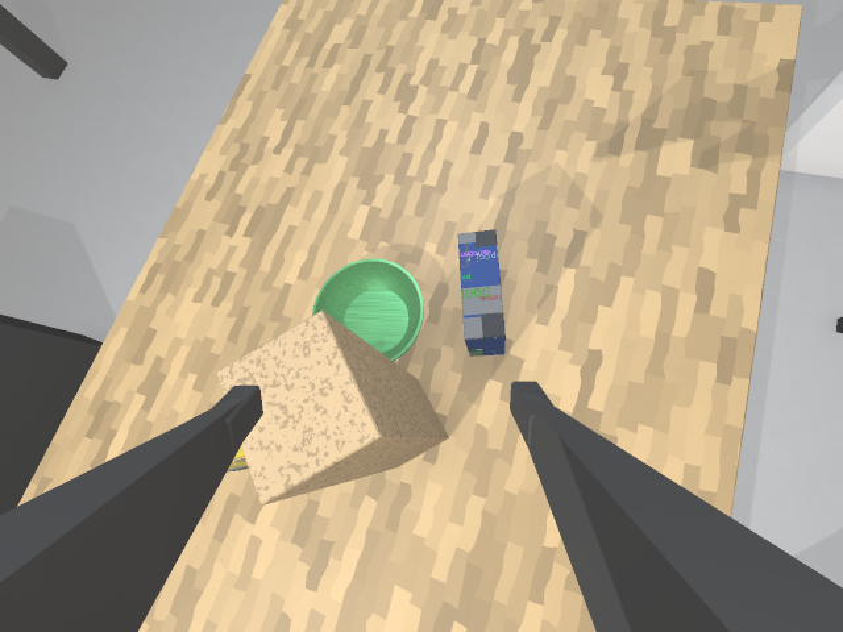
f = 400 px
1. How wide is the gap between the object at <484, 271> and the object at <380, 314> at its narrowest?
4 cm.
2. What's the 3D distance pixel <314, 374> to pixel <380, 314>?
27 cm.
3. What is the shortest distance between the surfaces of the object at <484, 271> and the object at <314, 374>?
6 cm.
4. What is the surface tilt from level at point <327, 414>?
0 deg.
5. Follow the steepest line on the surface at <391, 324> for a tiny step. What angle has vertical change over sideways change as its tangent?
0 deg.
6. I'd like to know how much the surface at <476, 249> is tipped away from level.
0 deg.
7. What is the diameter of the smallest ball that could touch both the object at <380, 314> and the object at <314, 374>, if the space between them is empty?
2 cm.
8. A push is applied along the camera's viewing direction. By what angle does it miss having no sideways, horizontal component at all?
20 deg.
